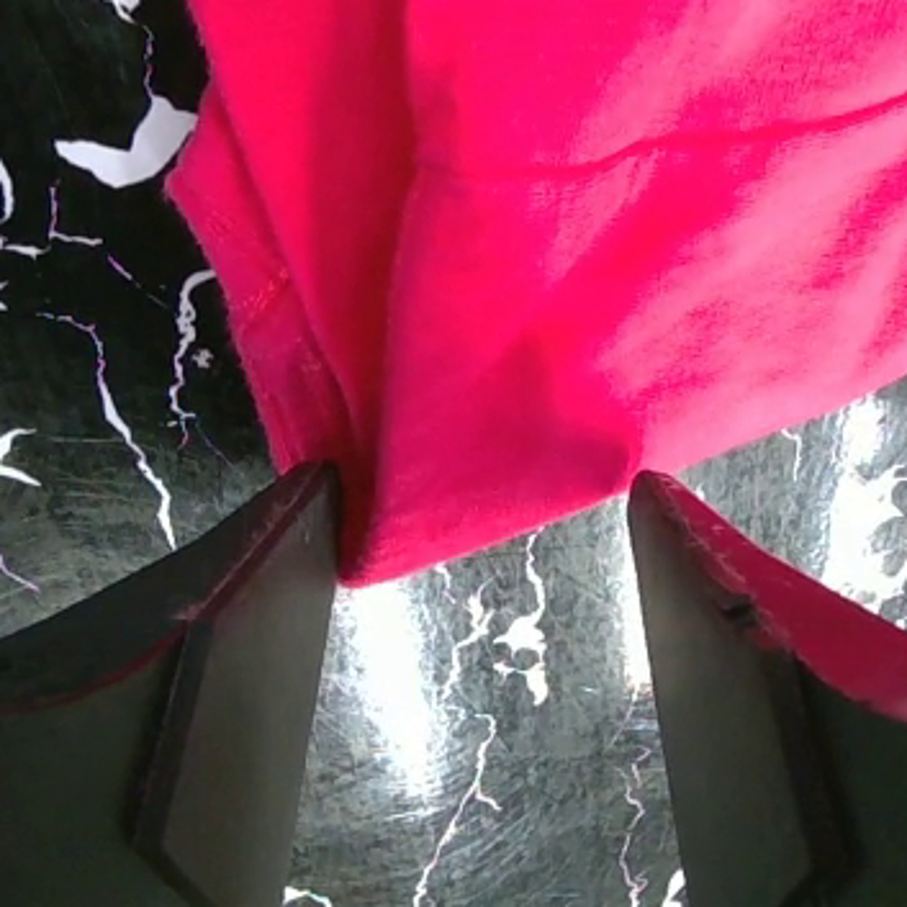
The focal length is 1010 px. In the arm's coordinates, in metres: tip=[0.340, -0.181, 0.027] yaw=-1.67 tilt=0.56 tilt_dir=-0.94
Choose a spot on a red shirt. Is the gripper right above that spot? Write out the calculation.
Red shirt: pixel (751, 70)
Spot straight below the gripper: (484, 491)
Error right in the picture ≈ 0.037 m
Error up in the picture ≈ 0.059 m
Picture right, in the arm's axes = (cos(yaw), sin(yaw)) = (cos(-1.67), sin(-1.67)) = (-0.099, -0.995)
Picture up, in the arm's axes = (-sin(yaw), cos(yaw)) = (0.995, -0.099)
Move = error right * picture right + error up * picture up = 0.037 * (-0.099, -0.995) + 0.059 * (0.995, -0.099) = (0.055, -0.043) m
Target = tip + move = (0.340, -0.181) + (0.055, -0.043) = (0.395, -0.224) m
Length of the move = sqrt(0.055^2 + (-0.043)^2) = 0.070 m
Lined up (within 0.02 m)? 0.070 >= 0.02, so no
